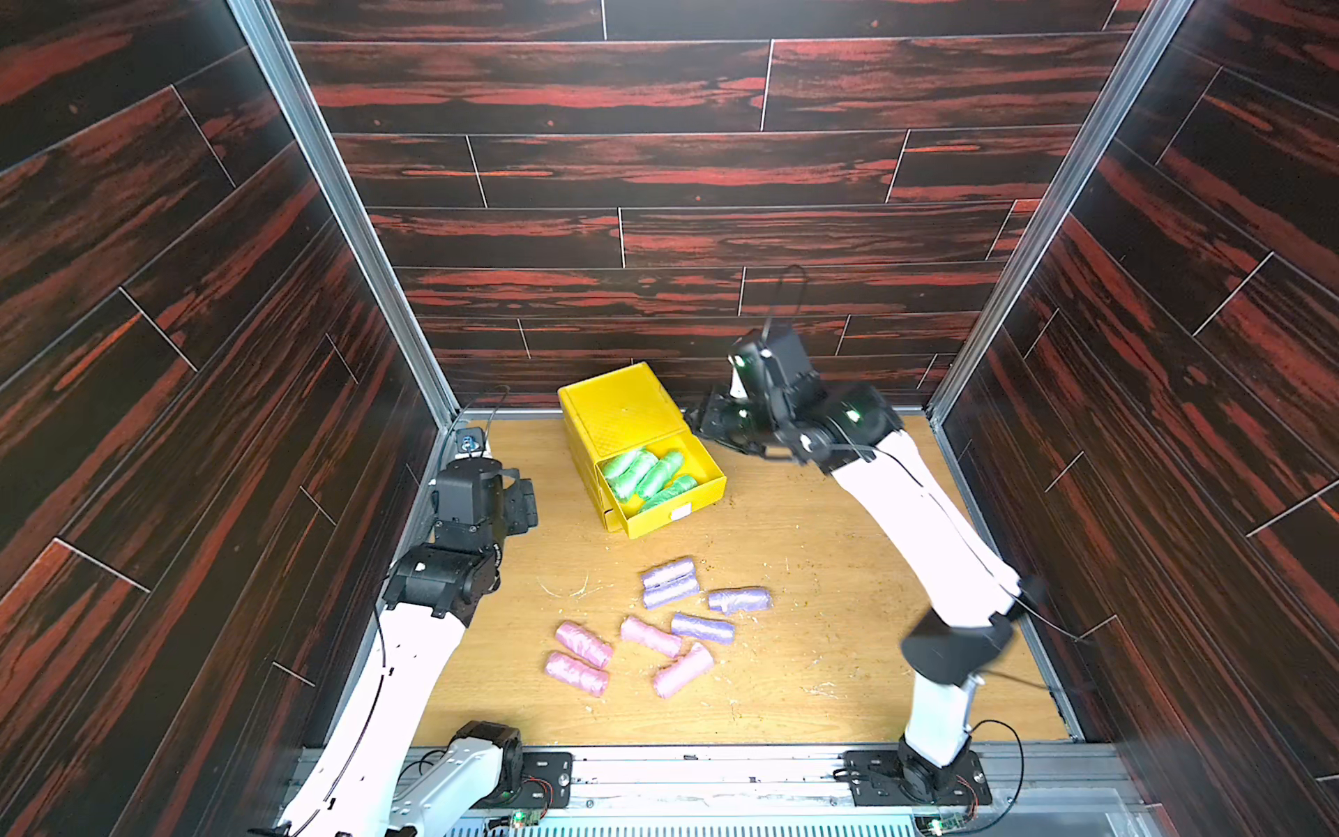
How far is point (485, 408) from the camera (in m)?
1.26
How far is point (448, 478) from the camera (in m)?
0.52
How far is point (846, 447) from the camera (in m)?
0.45
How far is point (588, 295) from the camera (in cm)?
100.3
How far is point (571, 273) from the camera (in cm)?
96.7
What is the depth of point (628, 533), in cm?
83.0
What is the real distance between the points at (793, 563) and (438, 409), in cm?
89.0
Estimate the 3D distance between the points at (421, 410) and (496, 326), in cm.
31.0
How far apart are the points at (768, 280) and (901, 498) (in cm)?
65.6
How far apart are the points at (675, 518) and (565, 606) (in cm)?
27.6
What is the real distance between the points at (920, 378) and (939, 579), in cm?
84.3
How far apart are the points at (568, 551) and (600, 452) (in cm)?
24.9
